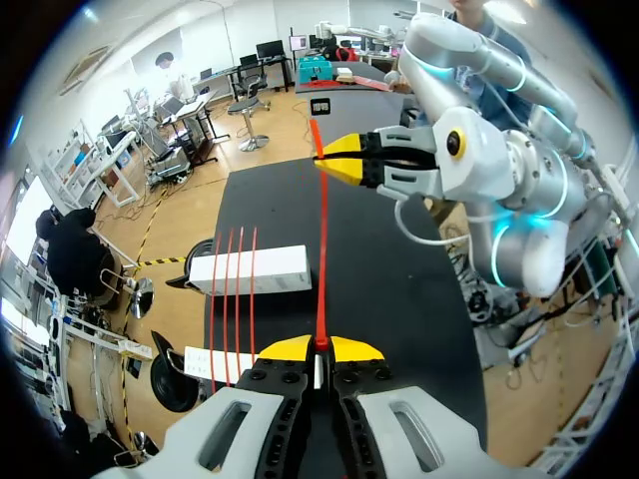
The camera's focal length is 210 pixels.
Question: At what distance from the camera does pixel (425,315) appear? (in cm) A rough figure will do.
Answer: 46 cm

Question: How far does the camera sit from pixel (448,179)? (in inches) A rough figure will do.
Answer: 6 in

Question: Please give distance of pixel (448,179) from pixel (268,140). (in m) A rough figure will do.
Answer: 2.59 m

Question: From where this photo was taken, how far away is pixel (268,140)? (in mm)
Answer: 2288 mm

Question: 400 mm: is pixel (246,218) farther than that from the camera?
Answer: yes

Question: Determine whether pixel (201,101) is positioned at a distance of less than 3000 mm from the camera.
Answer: yes

